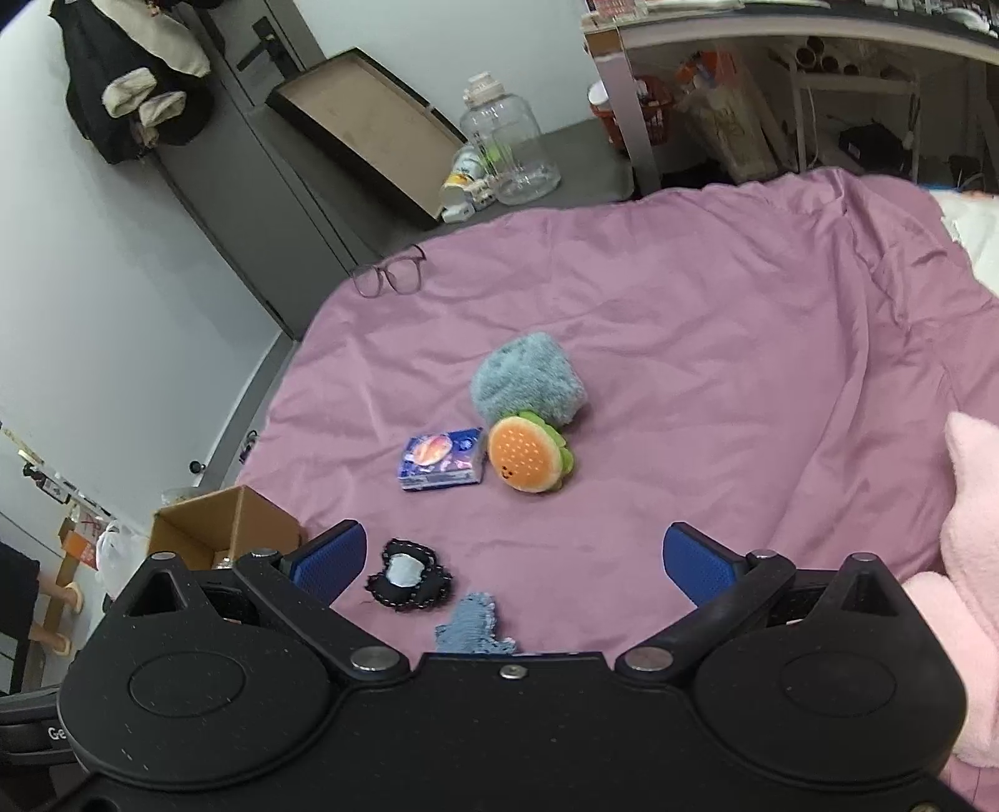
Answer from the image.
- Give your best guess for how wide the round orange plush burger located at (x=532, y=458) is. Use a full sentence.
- The round orange plush burger located at (x=532, y=458) has a width of 2.5 in.
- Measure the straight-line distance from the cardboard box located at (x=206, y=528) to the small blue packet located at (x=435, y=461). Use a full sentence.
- Going straight from the cardboard box located at (x=206, y=528) to the small blue packet located at (x=435, y=461) covers 10.3 in.
